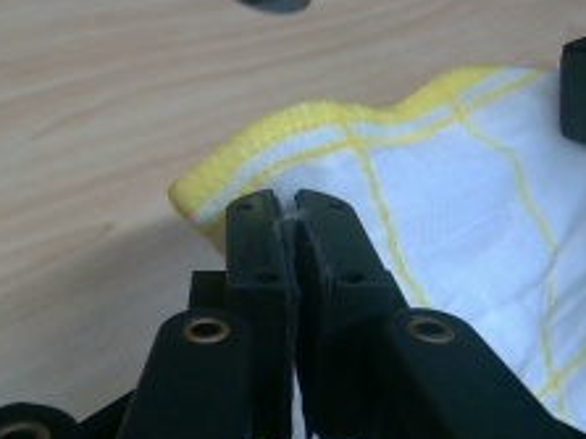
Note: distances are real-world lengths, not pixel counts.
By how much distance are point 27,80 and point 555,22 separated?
0.993 feet

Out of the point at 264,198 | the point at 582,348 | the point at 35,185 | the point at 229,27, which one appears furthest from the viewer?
the point at 229,27

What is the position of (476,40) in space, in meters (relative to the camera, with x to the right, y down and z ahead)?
(0.098, -0.097, 0.320)

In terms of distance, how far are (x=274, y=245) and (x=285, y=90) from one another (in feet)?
0.581

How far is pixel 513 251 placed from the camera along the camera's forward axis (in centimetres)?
13.6

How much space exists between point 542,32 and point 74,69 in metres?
0.265

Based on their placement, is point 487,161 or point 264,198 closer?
point 264,198

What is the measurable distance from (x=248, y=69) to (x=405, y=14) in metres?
0.112

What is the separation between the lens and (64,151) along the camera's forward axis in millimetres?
199

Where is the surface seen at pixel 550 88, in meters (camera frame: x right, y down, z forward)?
(0.066, -0.034, 0.156)

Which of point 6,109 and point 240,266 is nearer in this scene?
point 240,266

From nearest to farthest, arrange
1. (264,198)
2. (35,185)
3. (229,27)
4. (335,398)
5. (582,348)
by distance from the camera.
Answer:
(335,398)
(264,198)
(582,348)
(35,185)
(229,27)

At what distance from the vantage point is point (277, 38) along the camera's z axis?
27.3cm

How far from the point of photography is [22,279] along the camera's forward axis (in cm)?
16.5

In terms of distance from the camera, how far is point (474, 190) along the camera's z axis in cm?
13.2

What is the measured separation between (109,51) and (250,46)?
0.065 meters

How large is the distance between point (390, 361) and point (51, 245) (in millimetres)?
138

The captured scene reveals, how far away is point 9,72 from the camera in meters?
0.214

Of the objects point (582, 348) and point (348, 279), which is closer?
point (348, 279)

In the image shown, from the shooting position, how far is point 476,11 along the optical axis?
0.340 metres

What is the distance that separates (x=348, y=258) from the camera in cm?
8.2

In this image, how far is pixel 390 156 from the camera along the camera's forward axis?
120mm

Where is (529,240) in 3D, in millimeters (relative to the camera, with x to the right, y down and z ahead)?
(54, 5, 139)
